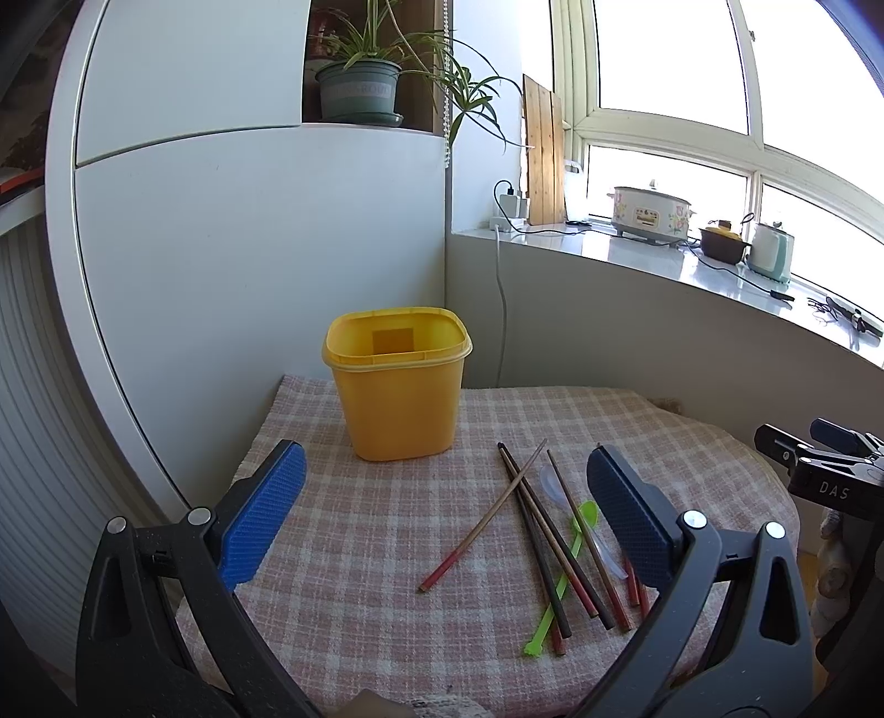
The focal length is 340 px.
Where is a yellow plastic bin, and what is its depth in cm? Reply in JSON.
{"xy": [399, 383], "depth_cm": 30.9}
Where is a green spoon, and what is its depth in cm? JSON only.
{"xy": [563, 574], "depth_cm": 23.1}
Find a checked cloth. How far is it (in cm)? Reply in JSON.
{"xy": [387, 529], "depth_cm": 28.4}
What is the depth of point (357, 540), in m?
0.271
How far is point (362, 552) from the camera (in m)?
0.259
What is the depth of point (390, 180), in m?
0.515
